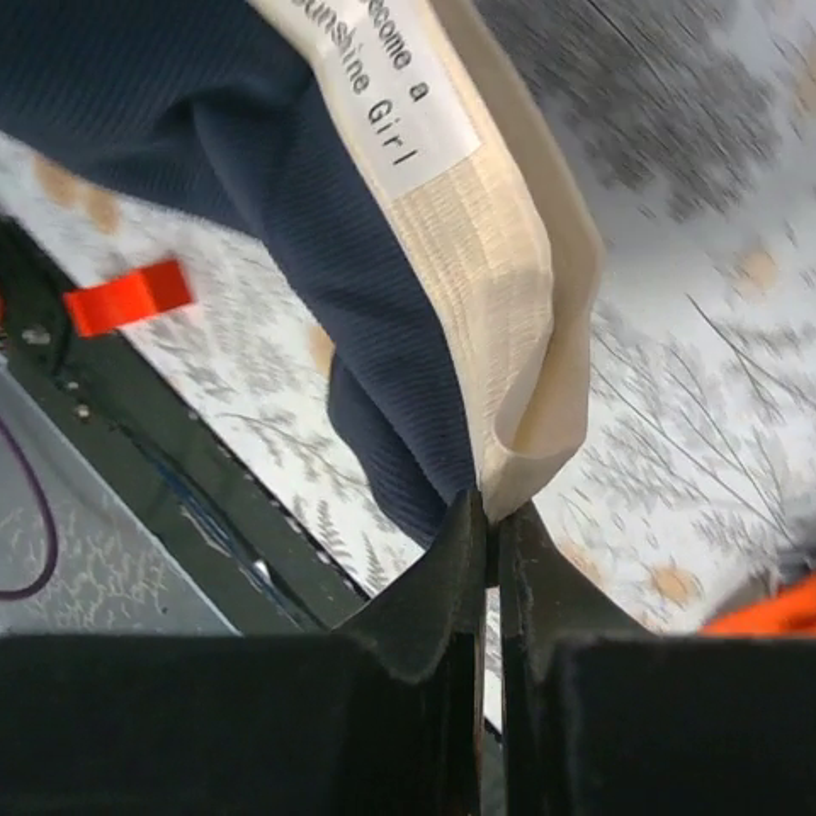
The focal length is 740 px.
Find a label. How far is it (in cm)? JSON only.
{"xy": [390, 94], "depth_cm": 16.6}
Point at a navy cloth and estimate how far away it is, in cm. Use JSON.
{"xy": [155, 92], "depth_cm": 16.5}
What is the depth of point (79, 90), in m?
0.164
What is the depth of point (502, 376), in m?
0.150
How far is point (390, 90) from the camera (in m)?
0.166
